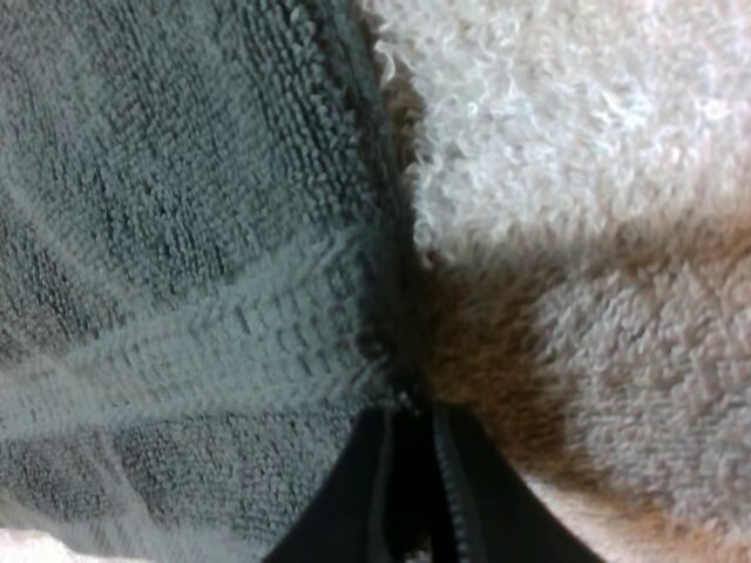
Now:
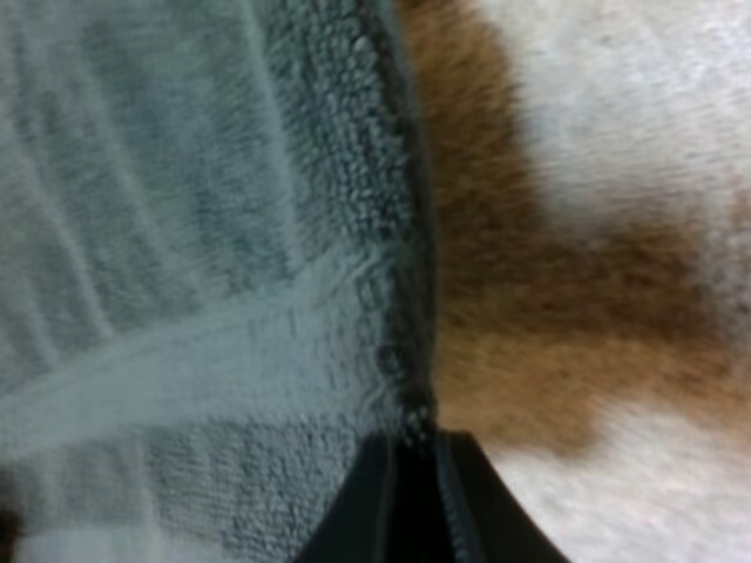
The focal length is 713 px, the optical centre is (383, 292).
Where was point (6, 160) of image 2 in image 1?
out of view
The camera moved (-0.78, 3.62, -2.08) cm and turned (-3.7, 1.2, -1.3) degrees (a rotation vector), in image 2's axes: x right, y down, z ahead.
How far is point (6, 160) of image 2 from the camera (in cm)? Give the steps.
Match in image 1: out of view, so can't triangulate
Depth: about 19.2 cm
